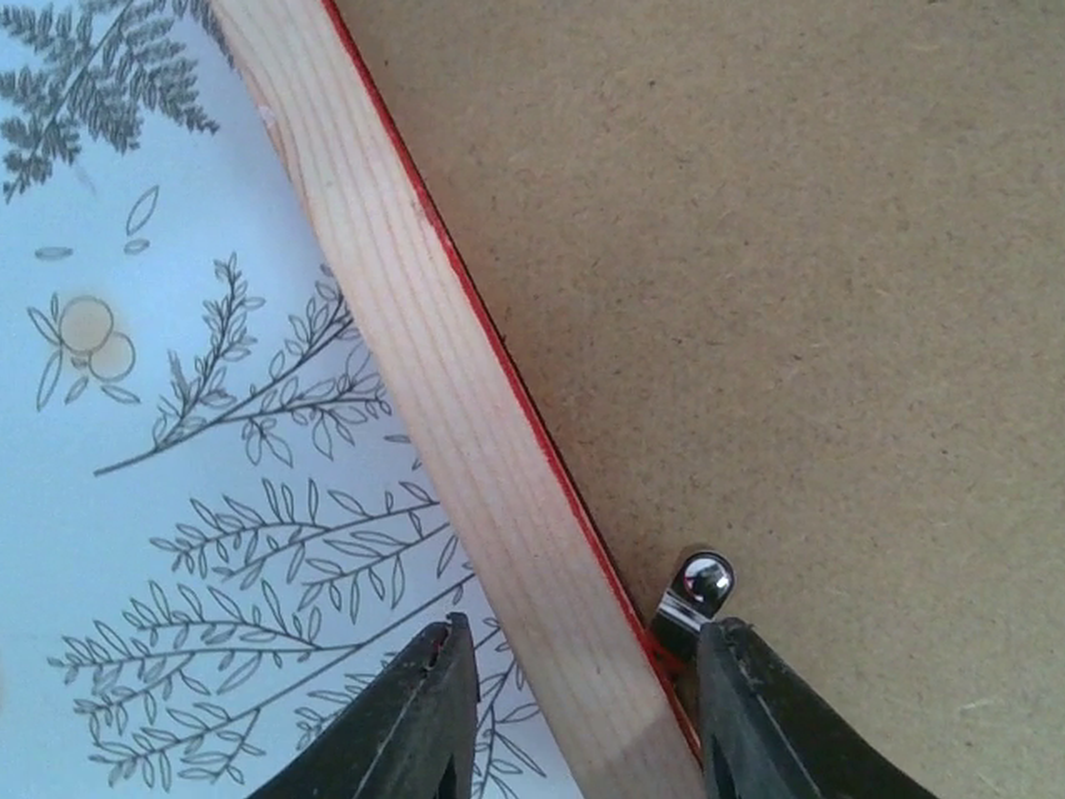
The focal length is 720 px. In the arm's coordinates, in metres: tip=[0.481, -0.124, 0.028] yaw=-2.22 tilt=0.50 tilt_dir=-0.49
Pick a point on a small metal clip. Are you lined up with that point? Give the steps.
Small metal clip: pixel (697, 584)
Spot straight below the gripper: (583, 659)
Offset right in the picture ≈ 0.015 m
Offset up in the picture ≈ 0.008 m
Picture right, in the arm's axes = (cos(yaw), sin(yaw)) = (cos(-2.22), sin(-2.22)) = (-0.605, -0.797)
Picture up, in the arm's axes = (-sin(yaw), cos(yaw)) = (0.797, -0.605)
Move = offset right × picture right + offset up × picture up = 0.015 × (-0.605, -0.797) + 0.008 × (0.797, -0.605) = (-0.003, -0.017) m
Goal = tip + move = (0.481, -0.124) + (-0.003, -0.017) = (0.478, -0.141) m
Distance to move = √((-0.003)² + (-0.017)²) = 0.017 m
Lined up (within 0.02 m)? 0.017 < 0.02, so yes
